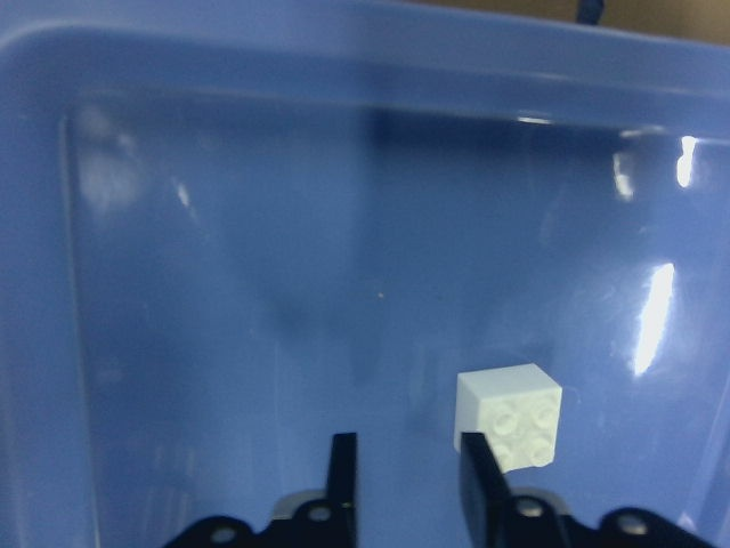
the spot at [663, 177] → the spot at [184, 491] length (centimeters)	20
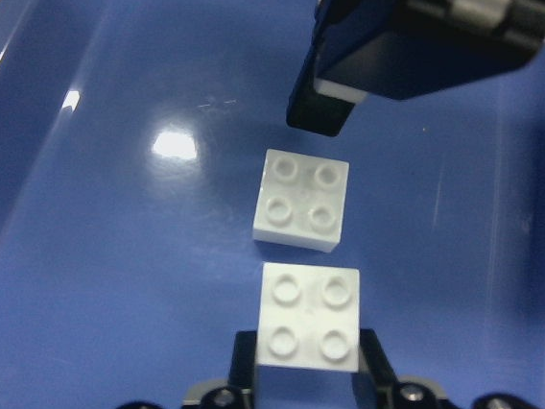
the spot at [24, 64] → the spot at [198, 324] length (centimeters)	12
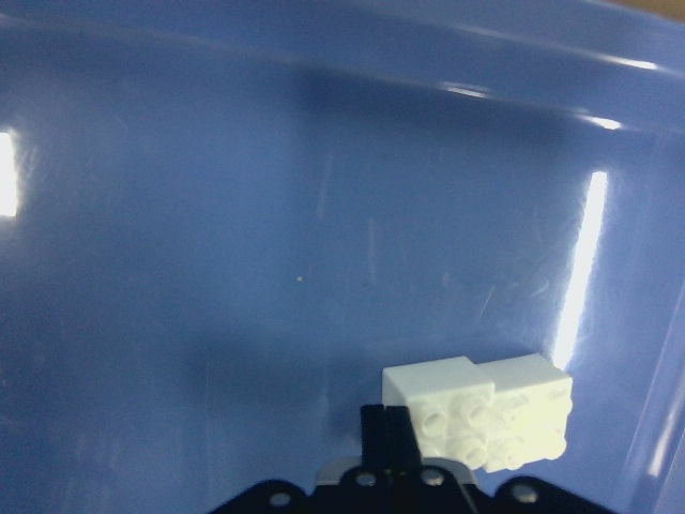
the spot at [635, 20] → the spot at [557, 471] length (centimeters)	18
